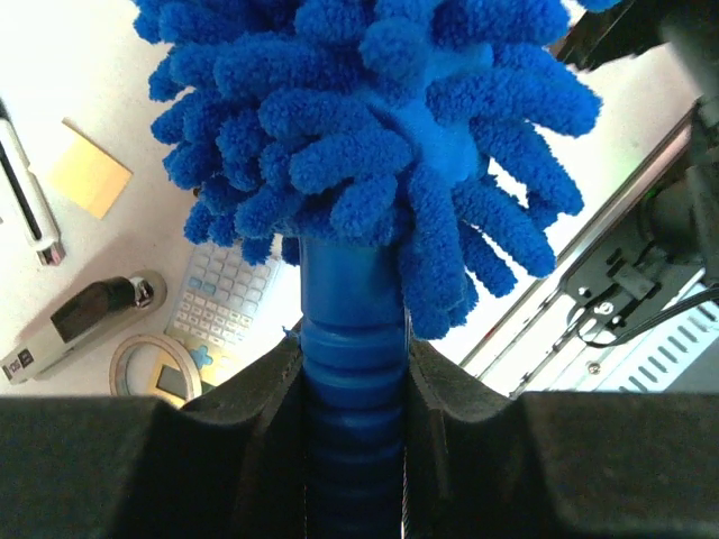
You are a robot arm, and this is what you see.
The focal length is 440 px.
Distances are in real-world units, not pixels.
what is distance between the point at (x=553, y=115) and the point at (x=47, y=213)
Best guess: 443 millimeters.
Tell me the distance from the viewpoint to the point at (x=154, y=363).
I'd say 382 millimeters.
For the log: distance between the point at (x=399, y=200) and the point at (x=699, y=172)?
Around 235 millimeters.
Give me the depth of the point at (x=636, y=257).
340 millimeters from the camera.
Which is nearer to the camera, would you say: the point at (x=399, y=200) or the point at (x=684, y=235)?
It looks like the point at (x=399, y=200) is nearer.
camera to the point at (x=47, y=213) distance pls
Looks like 392 millimeters.
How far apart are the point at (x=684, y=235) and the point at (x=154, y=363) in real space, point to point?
I get 425 millimeters.
